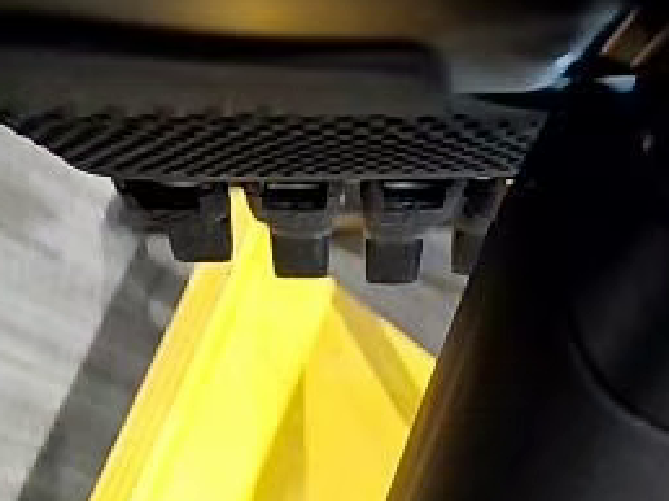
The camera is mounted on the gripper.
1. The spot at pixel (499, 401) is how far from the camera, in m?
Approx. 0.069 m
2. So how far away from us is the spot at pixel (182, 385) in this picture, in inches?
Approx. 20.4 in
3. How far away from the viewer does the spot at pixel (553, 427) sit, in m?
Approx. 0.065 m
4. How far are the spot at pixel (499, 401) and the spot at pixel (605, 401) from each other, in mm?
Approx. 10 mm
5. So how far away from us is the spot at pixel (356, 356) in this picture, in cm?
Approx. 61.6 cm
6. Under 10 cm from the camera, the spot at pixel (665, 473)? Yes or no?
Yes
